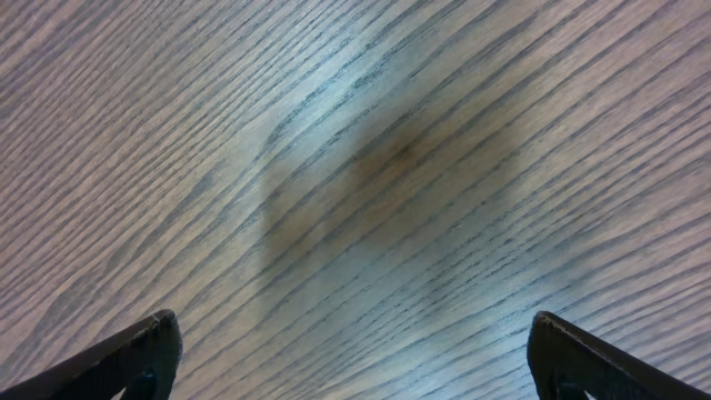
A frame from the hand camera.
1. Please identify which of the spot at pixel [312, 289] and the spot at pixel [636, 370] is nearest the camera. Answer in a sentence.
From the camera's viewpoint, the closer of the spot at pixel [312, 289] and the spot at pixel [636, 370] is the spot at pixel [636, 370].
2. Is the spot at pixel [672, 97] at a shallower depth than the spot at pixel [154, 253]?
Yes
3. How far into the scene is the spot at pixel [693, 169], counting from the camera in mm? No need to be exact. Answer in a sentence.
The spot at pixel [693, 169] lies at roughly 143 millimetres from the camera.
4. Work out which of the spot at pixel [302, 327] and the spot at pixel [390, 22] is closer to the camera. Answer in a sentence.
Comparing the spot at pixel [302, 327] and the spot at pixel [390, 22], the smaller distance from the camera belongs to the spot at pixel [390, 22].
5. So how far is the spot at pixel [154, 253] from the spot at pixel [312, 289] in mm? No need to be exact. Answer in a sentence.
distance from the spot at pixel [154, 253] to the spot at pixel [312, 289] is roughly 80 millimetres
